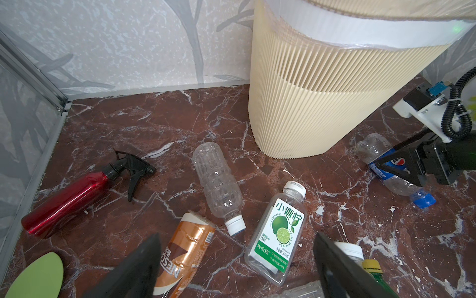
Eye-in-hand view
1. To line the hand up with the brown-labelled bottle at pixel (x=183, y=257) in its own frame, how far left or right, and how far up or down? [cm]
7.5 centimetres left and 14.8 centimetres down
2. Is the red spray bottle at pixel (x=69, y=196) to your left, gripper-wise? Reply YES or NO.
YES
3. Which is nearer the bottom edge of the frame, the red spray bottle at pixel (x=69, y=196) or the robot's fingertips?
The robot's fingertips
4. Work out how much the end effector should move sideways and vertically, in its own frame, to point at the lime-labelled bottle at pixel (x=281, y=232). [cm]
7.5 centimetres right and 15.3 centimetres down
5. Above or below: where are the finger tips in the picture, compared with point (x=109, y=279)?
Above
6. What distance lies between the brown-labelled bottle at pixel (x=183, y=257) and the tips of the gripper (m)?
Around 0.187 metres
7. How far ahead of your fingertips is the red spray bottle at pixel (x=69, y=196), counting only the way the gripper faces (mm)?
Around 162 millimetres
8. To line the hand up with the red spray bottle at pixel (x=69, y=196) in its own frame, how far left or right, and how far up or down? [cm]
28.3 centimetres left and 10.8 centimetres down
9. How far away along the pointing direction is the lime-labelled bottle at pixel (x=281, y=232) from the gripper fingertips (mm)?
Around 127 millimetres
